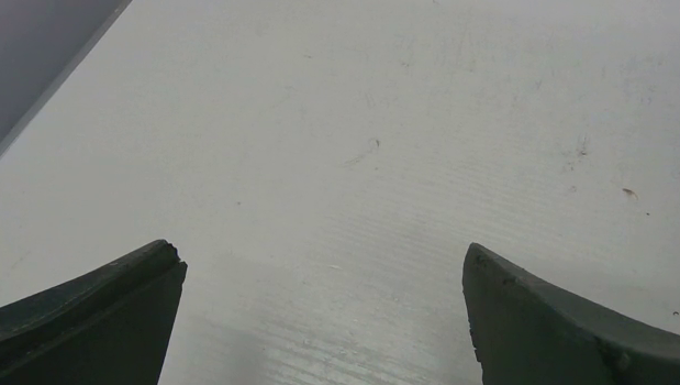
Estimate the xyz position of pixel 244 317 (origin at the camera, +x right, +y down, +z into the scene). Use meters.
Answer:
(-0.040, 0.052, 0.198)

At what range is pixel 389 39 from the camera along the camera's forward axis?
27.7 centimetres

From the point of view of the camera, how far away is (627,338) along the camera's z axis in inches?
3.08

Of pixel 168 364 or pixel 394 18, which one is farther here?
pixel 394 18

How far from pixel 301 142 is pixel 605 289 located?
15.1 cm

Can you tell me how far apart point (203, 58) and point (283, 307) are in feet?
0.536

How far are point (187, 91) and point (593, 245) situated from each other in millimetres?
220

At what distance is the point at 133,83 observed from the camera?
0.276 metres

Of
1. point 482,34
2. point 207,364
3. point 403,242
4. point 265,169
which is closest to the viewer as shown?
point 207,364

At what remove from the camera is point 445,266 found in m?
0.202

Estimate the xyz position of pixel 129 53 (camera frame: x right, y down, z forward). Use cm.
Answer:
(-13.0, -8.6, 29.0)

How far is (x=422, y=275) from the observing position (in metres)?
0.200

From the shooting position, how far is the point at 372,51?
27.3 centimetres

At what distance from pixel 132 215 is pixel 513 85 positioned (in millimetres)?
205

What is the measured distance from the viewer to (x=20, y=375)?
0.070 metres

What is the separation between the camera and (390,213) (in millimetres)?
217

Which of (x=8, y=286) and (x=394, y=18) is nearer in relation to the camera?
(x=8, y=286)

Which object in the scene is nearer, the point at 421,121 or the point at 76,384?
the point at 76,384

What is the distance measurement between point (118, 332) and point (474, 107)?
0.199 metres

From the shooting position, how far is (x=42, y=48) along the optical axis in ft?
1.044

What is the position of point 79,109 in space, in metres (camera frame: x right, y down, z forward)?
(-0.149, -0.048, 0.269)

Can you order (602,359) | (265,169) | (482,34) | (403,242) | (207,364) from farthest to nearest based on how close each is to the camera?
(482,34)
(265,169)
(403,242)
(207,364)
(602,359)

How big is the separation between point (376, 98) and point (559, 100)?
9.3 cm
